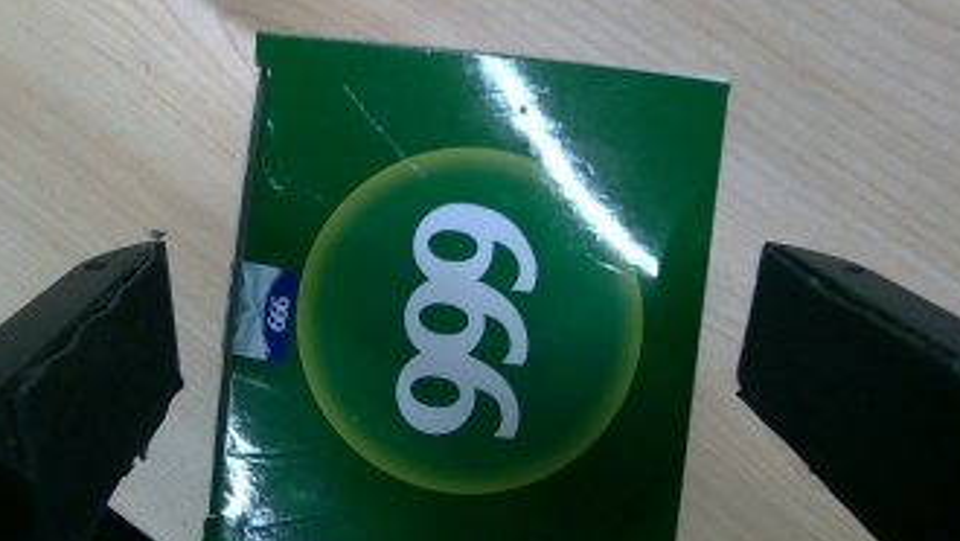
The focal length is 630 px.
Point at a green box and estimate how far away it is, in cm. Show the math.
Pixel: (464, 321)
Endpoints: (233, 293), (693, 342)
Size in pixels = √((693 - 233)² + (342 - 293)²) = 463 px
Physical size ≈ 7.2 cm
Distance from the camera = focal length × physical size / size in pixels = 630 × 7.2 / 463 = 9.8 cm
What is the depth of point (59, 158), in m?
0.183
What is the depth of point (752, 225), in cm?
17.2
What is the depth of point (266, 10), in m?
0.180
